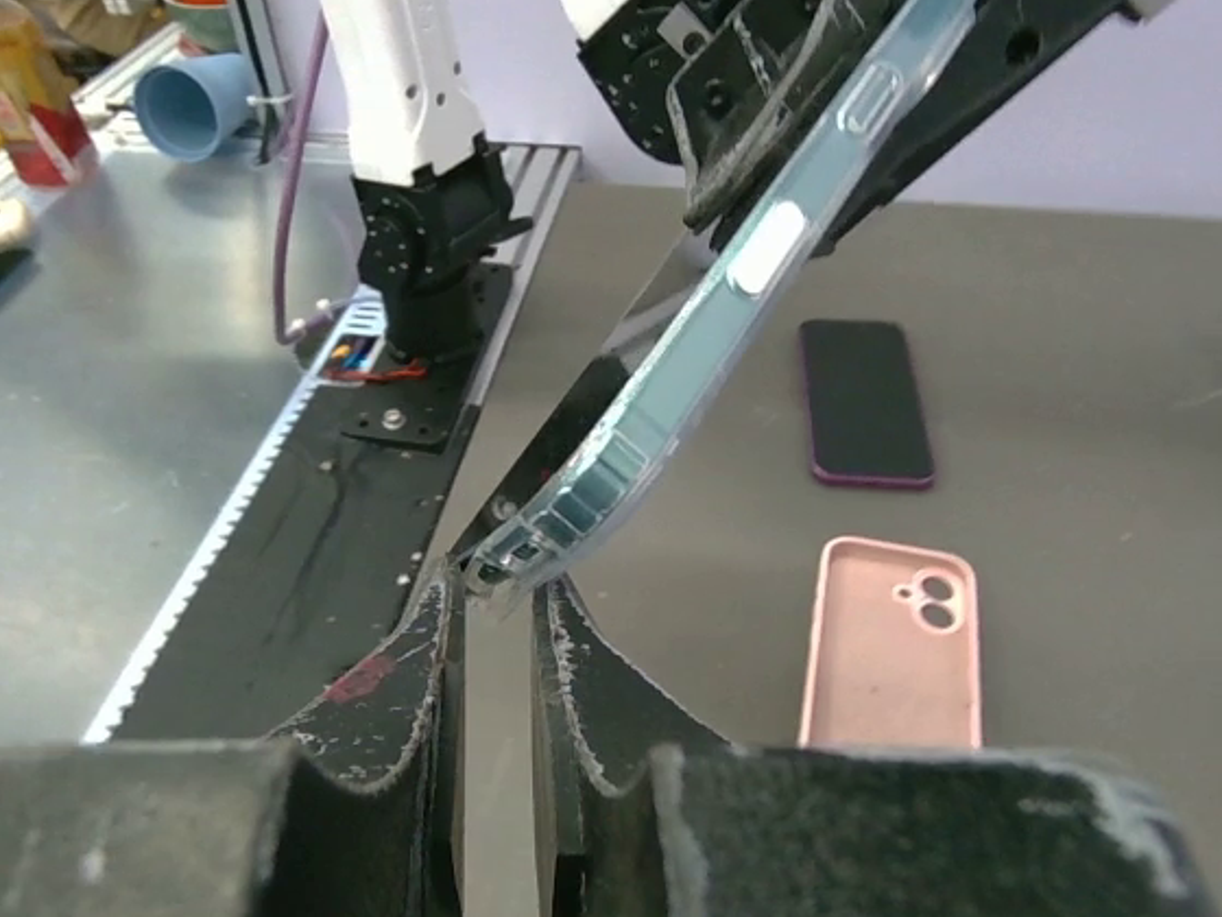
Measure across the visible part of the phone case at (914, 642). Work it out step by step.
Physical span ≈ 8.1 cm
Opposite edges: (812, 641), (978, 644)
Span in pixels = sqrt((978 - 812)^2 + (644 - 641)^2) = 166 px
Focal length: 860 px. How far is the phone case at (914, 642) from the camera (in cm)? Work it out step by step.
Depth = focal length * physical span / span in pixels = 860 * 8.1 / 166 = 42.0 cm
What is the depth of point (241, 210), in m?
0.75
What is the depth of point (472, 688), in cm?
9.0
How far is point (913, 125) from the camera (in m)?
0.18
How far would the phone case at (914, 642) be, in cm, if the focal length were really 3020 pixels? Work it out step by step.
Depth = focal length * physical span / span in pixels = 3020 * 8.1 / 166 = 147.4 cm
